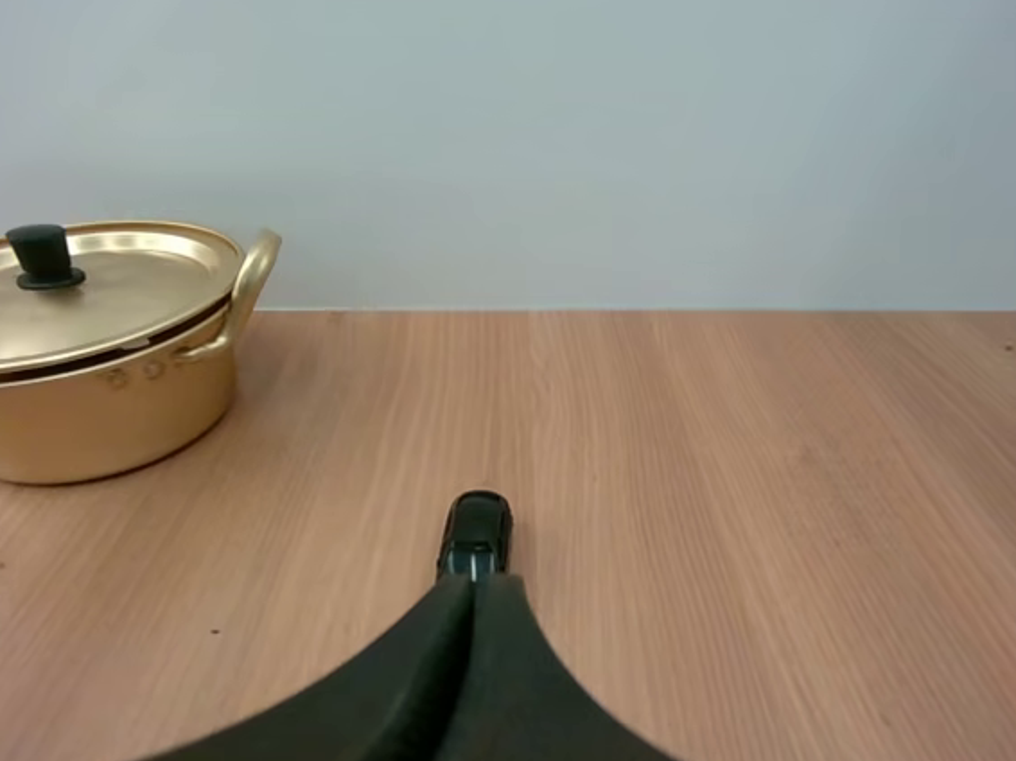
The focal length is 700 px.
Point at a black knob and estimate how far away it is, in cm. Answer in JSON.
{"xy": [38, 244], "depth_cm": 31.7}
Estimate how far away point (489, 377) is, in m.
0.42
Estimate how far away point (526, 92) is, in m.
0.41
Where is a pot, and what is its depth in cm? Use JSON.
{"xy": [113, 322], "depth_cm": 30.8}
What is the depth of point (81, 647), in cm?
25.4
